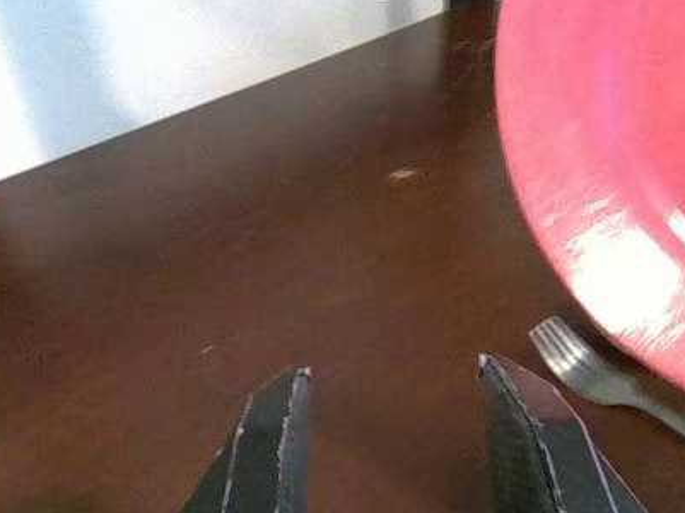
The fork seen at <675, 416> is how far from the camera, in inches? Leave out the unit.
11.8

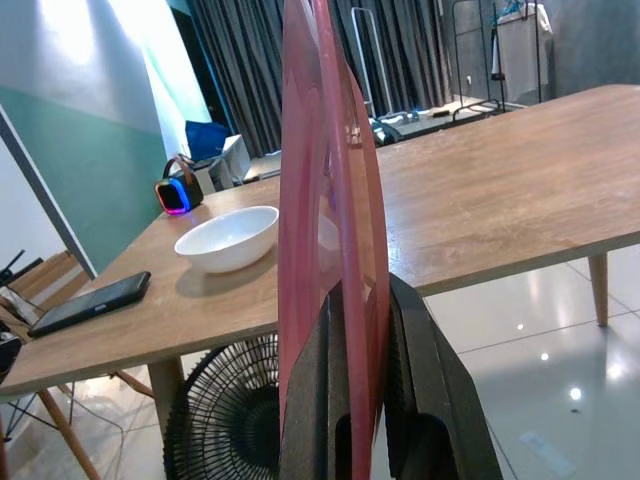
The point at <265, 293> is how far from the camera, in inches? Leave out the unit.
17.5

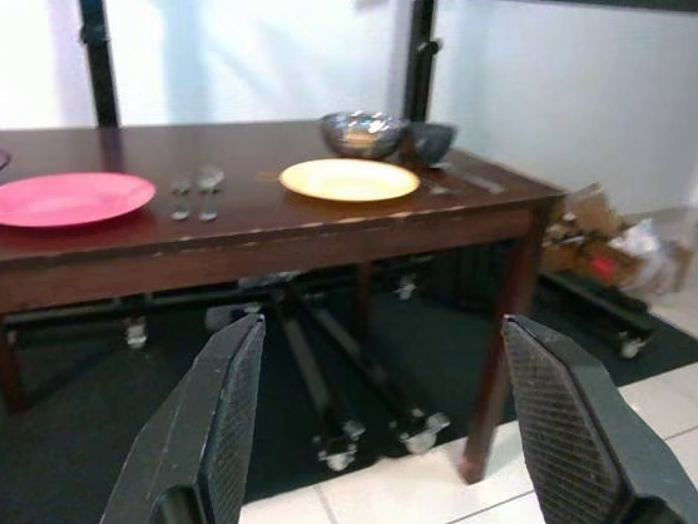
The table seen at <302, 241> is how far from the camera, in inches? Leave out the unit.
23.9

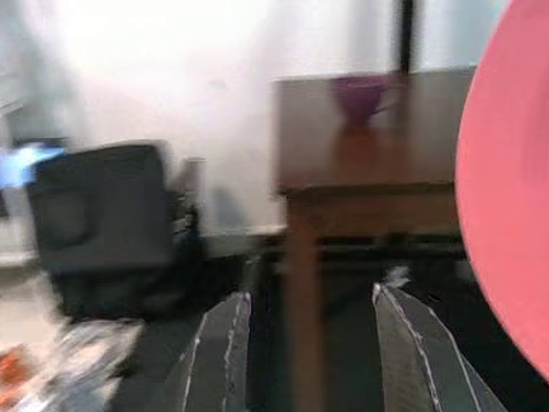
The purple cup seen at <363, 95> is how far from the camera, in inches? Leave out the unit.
32.1

